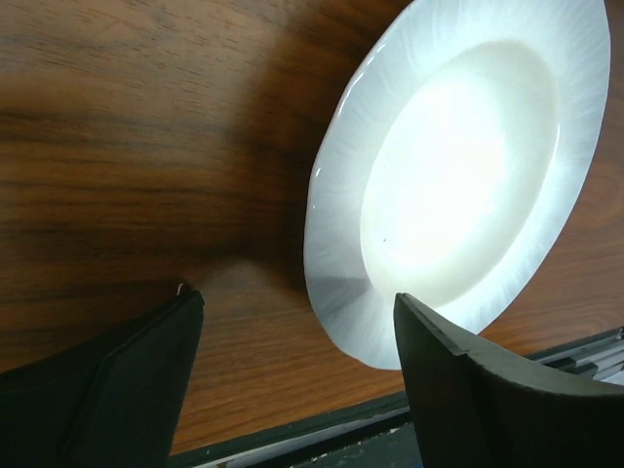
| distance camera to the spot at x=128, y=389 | 3.5 inches |
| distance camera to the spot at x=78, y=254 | 4.9 inches |
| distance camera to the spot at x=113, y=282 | 5.2 inches |
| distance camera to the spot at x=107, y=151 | 4.6 inches |
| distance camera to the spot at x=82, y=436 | 2.8 inches |
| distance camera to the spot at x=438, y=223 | 8.0 inches |
